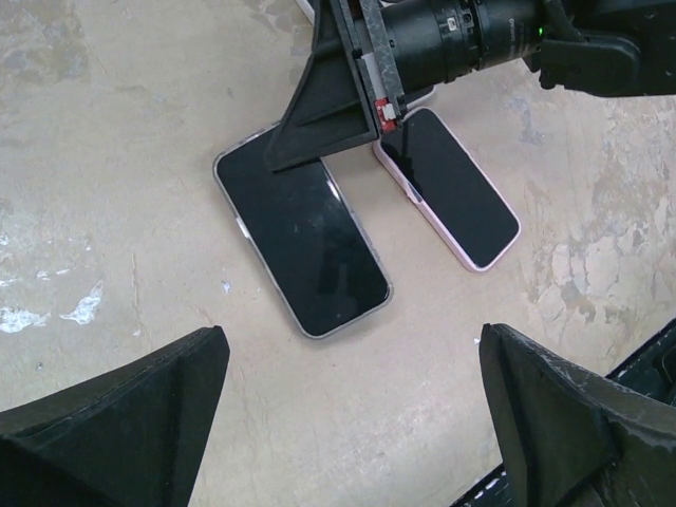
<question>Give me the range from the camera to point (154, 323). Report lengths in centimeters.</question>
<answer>About 31.3 cm.</answer>
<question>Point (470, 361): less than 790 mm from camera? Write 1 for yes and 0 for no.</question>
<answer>1</answer>
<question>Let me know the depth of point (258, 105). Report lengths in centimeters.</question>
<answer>About 37.5 cm.</answer>
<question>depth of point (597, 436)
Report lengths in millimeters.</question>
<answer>About 70 mm.</answer>
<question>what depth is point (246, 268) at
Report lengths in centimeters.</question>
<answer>About 34.0 cm.</answer>
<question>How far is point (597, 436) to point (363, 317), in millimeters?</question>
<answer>About 284 mm.</answer>
